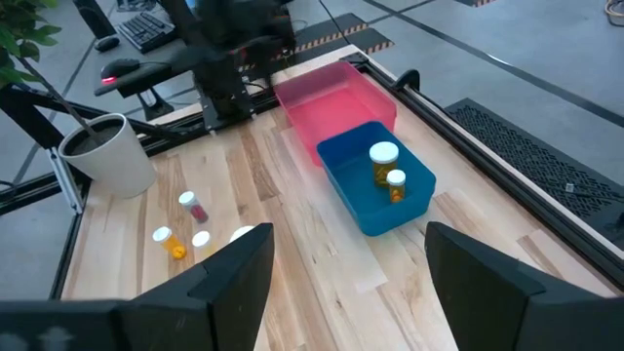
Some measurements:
Q: Fingertip proximity: the white cap at (384, 150) or the blue bin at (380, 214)? Return JSON.
A: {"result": "blue bin"}
